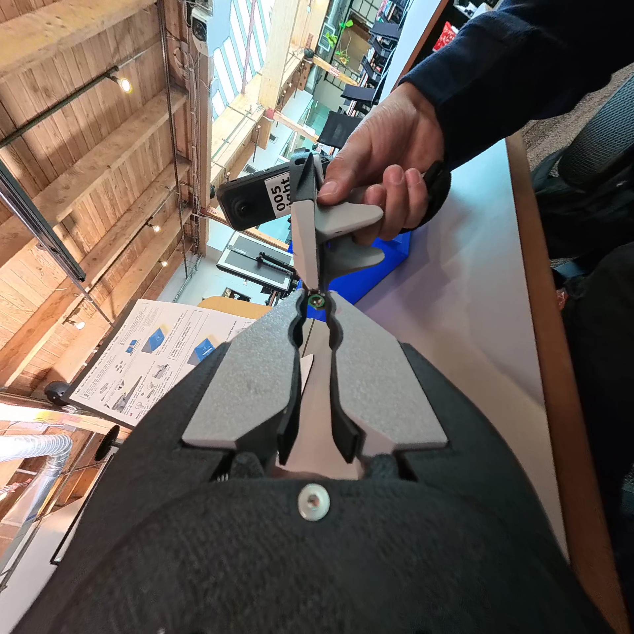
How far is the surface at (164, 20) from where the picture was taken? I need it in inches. It's roughly 135.7in from the lens.
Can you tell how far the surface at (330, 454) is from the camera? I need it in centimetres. About 35.8cm from the camera.
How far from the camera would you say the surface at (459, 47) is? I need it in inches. The depth is 8.1in.
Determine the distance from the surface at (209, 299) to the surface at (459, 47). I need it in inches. About 24.2in apart.
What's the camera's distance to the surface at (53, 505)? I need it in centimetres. The depth is 467.2cm.
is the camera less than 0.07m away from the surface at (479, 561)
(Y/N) Y
